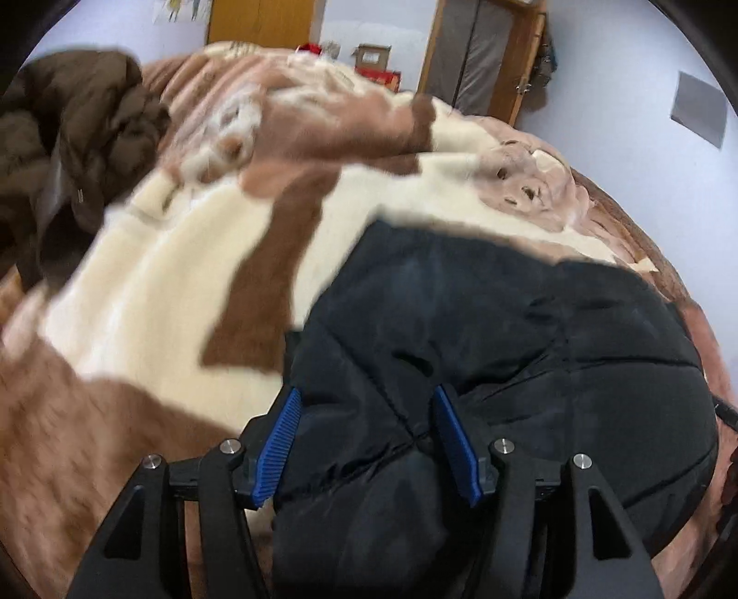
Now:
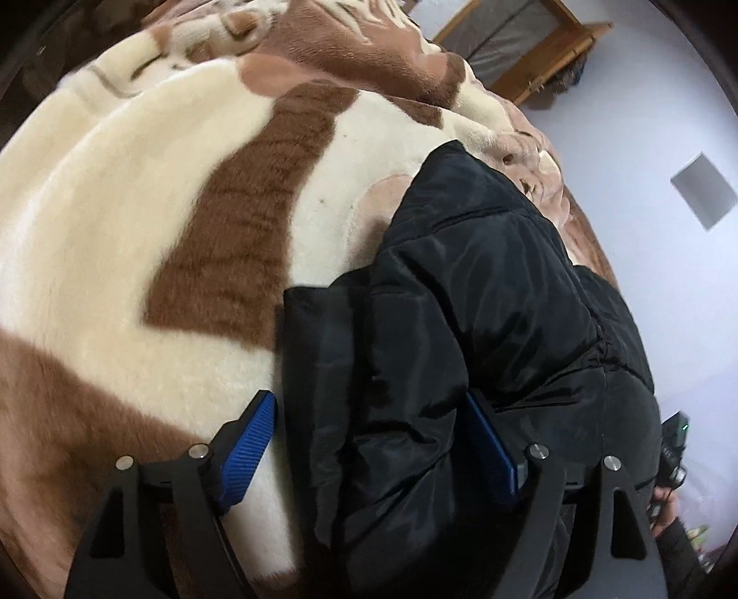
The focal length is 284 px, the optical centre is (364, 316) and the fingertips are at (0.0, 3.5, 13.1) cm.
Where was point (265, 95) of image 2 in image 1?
[266, 200]
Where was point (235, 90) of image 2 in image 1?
[241, 204]
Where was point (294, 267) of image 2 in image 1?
[296, 317]
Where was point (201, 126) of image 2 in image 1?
[222, 238]
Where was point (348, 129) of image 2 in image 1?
[334, 207]
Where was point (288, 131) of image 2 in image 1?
[285, 225]
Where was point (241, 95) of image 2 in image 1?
[247, 206]
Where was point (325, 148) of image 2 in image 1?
[316, 230]
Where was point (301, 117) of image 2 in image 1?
[295, 211]
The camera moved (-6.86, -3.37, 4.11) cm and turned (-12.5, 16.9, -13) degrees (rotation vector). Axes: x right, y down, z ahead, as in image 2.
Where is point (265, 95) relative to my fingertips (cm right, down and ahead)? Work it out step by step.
In image 1: (266, 200)
Lens distortion: too large to triangulate
Depth ≈ 18.7 cm
Right of the camera ≈ -8.9 cm
Down from the camera ≈ -20.0 cm
From the fingertips = (right, down, depth) - fingertips = (-8.9, -20.0, 18.7) - (0.0, 3.5, 13.1) = (-8.9, -23.5, 5.6) cm
Would the fingertips close on that exact spot? no
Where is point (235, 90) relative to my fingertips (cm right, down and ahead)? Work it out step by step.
In image 1: (241, 204)
Lens distortion: too large to triangulate
Depth ≈ 16.6 cm
Right of the camera ≈ -11.1 cm
Down from the camera ≈ -19.4 cm
From the fingertips = (right, down, depth) - fingertips = (-11.1, -19.4, 16.6) - (0.0, 3.5, 13.1) = (-11.1, -22.9, 3.5) cm
Would the fingertips close on that exact spot? no
